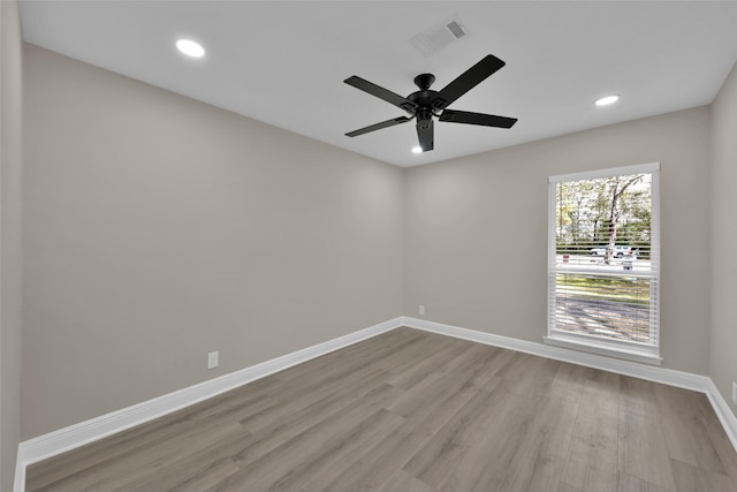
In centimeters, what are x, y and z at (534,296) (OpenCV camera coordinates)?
(201, 61, 363)

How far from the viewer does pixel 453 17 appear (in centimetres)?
166

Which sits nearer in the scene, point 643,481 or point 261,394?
point 643,481

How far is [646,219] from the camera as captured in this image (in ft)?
9.67

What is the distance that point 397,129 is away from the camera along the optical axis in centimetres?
323

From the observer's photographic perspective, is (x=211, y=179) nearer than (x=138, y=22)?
No

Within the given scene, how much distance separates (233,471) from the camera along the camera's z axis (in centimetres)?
180

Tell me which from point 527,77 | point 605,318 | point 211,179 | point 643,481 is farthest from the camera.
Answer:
point 605,318

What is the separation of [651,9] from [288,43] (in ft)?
6.64

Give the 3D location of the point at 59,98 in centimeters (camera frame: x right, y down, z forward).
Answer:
(-202, -96, 196)

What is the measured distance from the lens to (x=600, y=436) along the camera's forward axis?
6.95 ft

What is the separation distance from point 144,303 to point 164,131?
136 cm

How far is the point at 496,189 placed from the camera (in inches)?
155

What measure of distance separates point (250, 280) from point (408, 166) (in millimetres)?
3040

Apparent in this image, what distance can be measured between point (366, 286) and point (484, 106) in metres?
2.63

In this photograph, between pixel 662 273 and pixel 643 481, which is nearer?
pixel 643 481

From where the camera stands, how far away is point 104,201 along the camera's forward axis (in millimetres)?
2127

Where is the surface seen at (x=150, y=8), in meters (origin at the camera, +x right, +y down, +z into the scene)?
(-1.18, -1.28, 1.62)

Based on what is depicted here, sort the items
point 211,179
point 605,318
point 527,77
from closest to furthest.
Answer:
point 527,77 < point 211,179 < point 605,318

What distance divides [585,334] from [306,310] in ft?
10.1

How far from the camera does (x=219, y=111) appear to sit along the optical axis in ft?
9.01

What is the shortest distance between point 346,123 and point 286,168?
0.80 meters

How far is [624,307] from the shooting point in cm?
308
